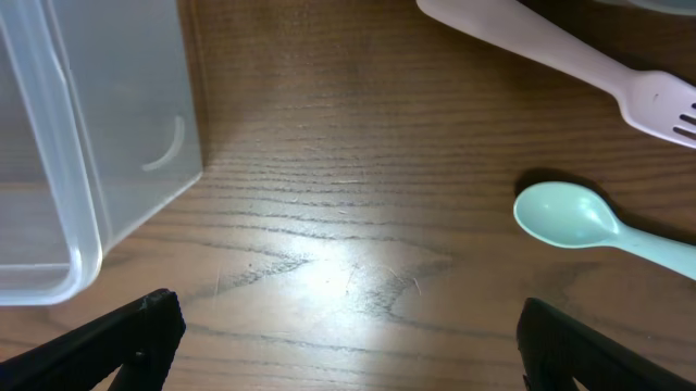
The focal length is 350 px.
(1) Suppose you drive the end effector forward by 10 cm. Would you still come up short of the teal spoon?
(a) Yes
(b) No
Solution: (b) No
(2) Suppose you drive the end effector forward by 4 cm. Would you still come up short of the white fork?
(a) Yes
(b) No
Solution: (a) Yes
(3) Is the teal spoon left or right of the robot hand?
(a) right
(b) left
Solution: (a) right
(4) Does the white fork lie on the left-hand or right-hand side of the gripper?
(a) left
(b) right
Solution: (b) right
(5) In the gripper's frame of reference, is the white fork up or down from the jaws' axis, and how much?
(a) 4.5 cm down
(b) 4.5 cm up
Solution: (b) 4.5 cm up
